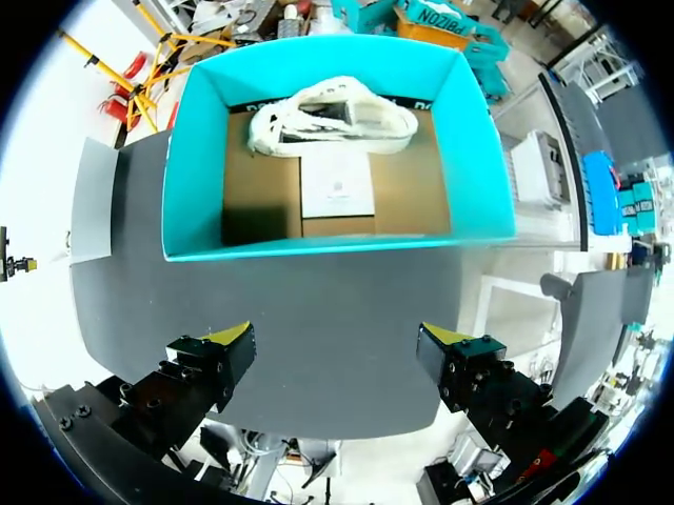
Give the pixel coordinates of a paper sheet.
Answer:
[338, 187]

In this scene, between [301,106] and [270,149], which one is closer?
[301,106]

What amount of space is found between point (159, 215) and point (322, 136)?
14.24 inches

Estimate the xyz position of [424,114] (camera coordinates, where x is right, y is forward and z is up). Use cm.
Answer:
(16.0, 33.6, 25.3)

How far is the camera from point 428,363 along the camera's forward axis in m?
0.10

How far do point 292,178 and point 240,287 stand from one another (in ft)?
0.66

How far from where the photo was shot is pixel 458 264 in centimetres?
35.4

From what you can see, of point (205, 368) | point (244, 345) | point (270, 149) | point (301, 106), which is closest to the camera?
point (205, 368)

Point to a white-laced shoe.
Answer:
[331,118]

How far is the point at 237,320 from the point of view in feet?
1.14

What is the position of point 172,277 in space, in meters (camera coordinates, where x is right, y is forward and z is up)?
(-0.327, 0.346, -0.053)

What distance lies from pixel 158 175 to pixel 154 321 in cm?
31.9

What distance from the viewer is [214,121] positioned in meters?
0.28

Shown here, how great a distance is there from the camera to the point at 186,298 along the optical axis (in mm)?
347

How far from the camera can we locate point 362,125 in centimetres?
27.3

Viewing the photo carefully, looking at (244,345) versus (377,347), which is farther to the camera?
(377,347)

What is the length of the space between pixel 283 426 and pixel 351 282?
35.2cm

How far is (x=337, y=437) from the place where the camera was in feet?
1.17

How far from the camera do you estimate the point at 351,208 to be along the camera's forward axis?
348 millimetres
